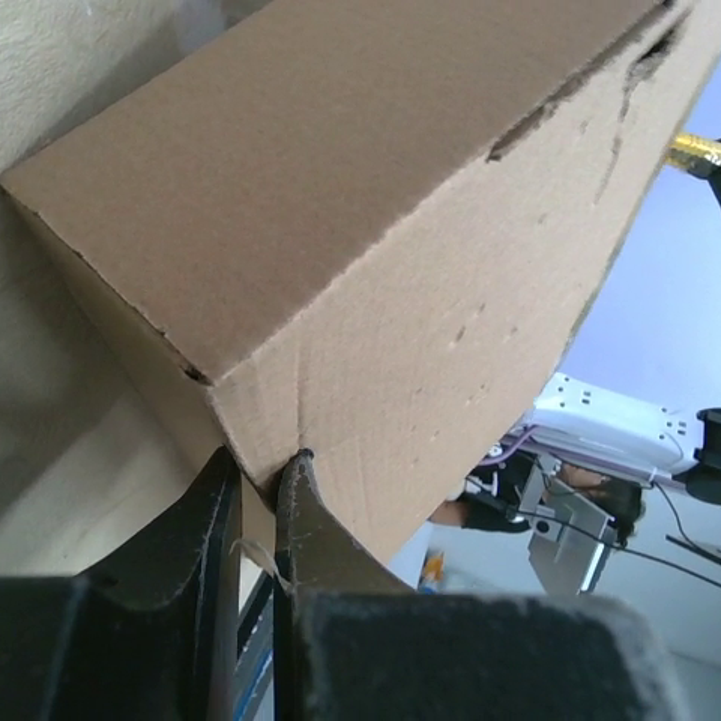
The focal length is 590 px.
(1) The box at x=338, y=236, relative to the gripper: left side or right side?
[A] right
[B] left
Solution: [A]
